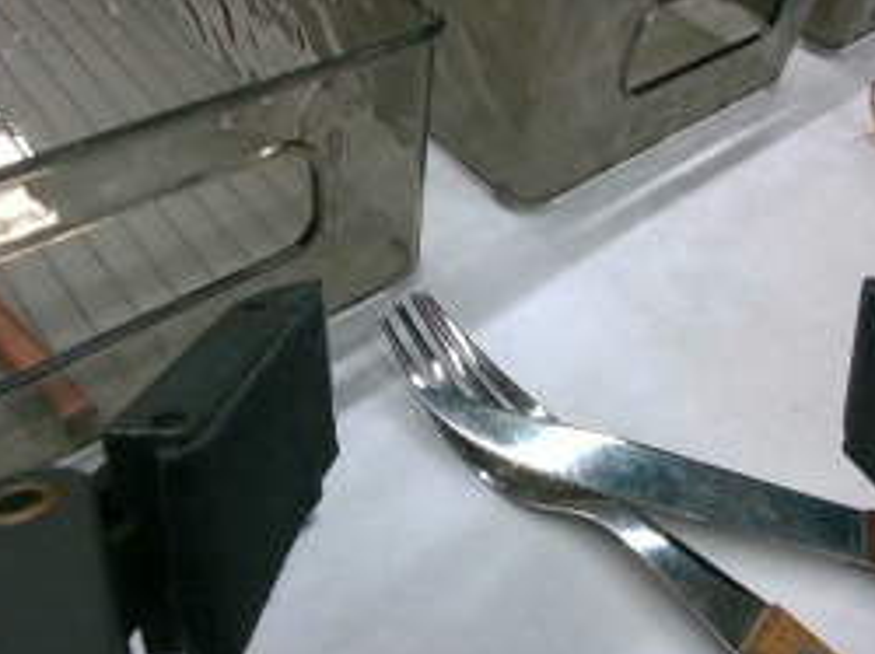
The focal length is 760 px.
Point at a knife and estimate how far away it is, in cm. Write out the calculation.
Location: (642, 473)
Opposite edges: (685, 516), (701, 462)
Size in the image = √((701 − 685)² + (516 − 462)²) = 56 px
Real size ≈ 1.3 cm
Depth = focal length × real size / size in the image = 760 × 1.3 / 56 = 17.6 cm
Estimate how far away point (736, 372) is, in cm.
20.5
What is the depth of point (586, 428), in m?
0.179
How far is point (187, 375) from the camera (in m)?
0.072
